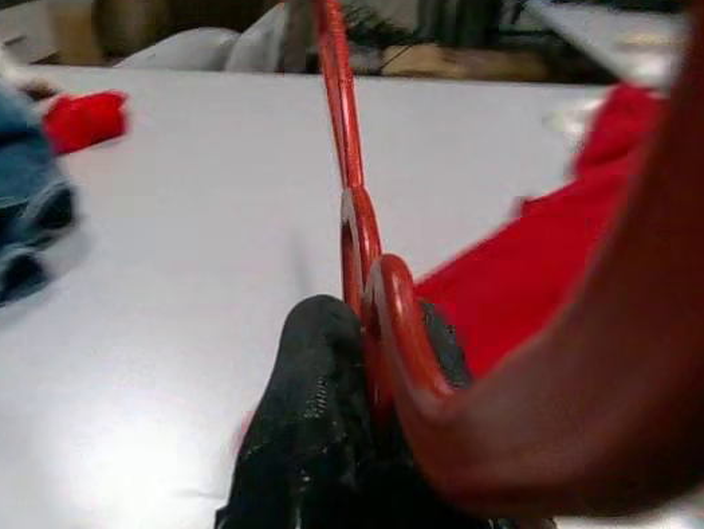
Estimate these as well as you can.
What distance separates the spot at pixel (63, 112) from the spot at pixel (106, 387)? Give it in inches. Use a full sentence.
From the spot at pixel (63, 112) to the spot at pixel (106, 387) it is 13.9 in.
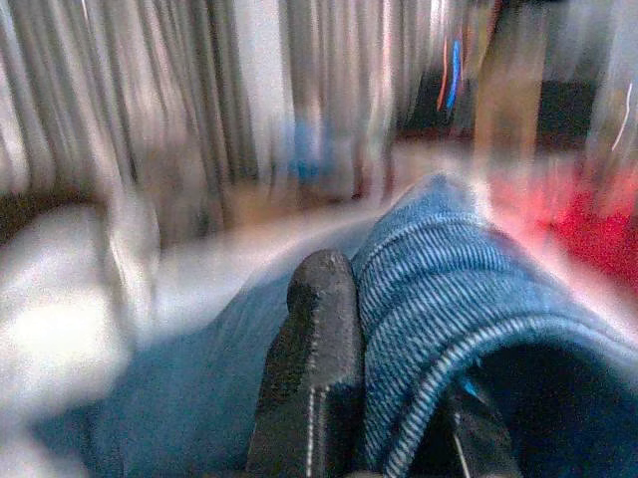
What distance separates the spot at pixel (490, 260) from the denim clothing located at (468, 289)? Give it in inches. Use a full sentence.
From the spot at pixel (490, 260) to the denim clothing located at (468, 289) it is 0.4 in.
